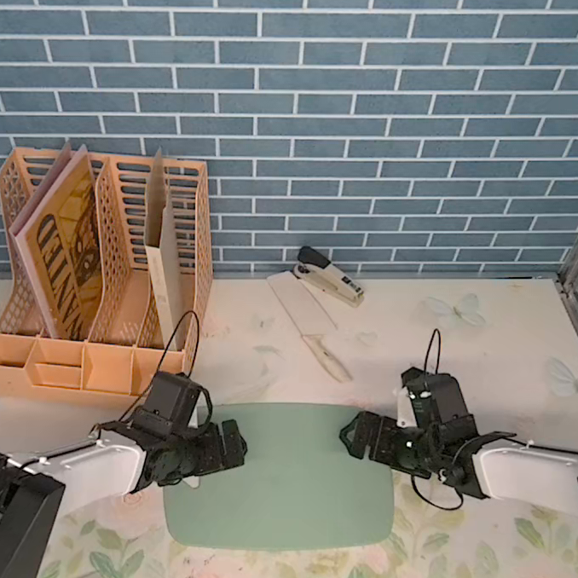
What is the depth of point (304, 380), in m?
1.09
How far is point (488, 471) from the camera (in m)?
0.68
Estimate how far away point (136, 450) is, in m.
0.67
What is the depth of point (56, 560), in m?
0.88
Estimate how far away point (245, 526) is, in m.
0.92
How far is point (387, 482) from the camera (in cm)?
97.4
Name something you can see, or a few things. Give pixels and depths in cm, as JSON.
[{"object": "brown printed magazine", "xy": [57, 235], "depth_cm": 95.3}, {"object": "white black stapler", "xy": [311, 267], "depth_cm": 121.1}]
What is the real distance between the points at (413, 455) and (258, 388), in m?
0.32
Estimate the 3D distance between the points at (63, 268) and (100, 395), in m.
0.21
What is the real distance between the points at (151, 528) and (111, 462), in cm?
32.7
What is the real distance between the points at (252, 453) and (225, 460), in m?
0.14
